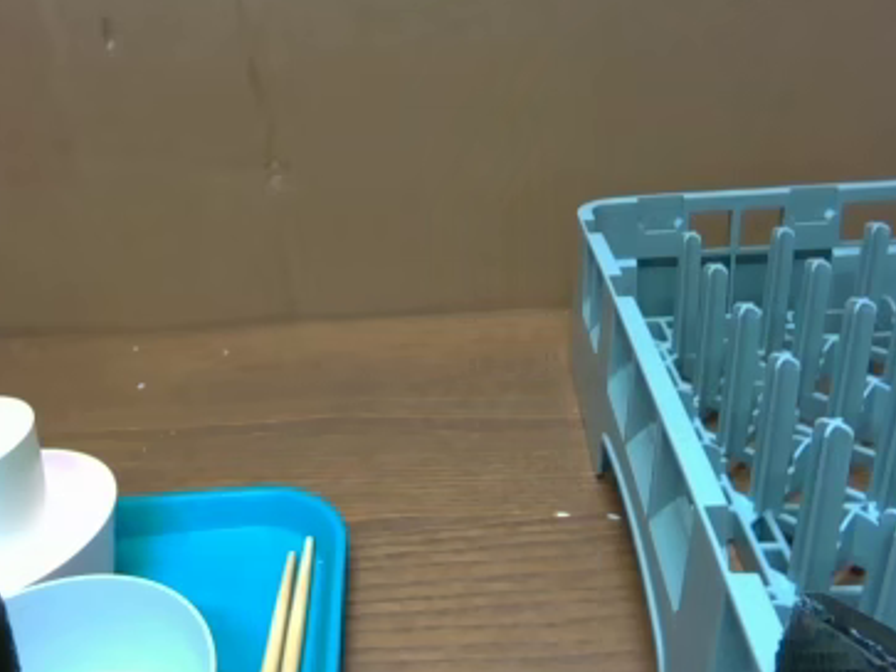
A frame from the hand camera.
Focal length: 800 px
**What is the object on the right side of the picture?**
It is a grey-blue plastic dish rack with upright pegs.

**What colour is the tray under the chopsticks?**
Bright blue

**Is the chopsticks seen at x=280, y=665 leftward or rightward of the gripper? Reply in plain English.**
The chopsticks seen at x=280, y=665? left.

**how far ahead of the gripper tips is the chopsticks seen at x=280, y=665 along its axis
Reply in plain English.**
Around 16.6cm to go.

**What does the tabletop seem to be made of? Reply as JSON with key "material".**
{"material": "wood"}

**To line the tool tip up with the chopsticks seen at x=280, y=665, do you move up or down in the image? Reply in plain English.**
Head down to aim at the chopsticks seen at x=280, y=665.

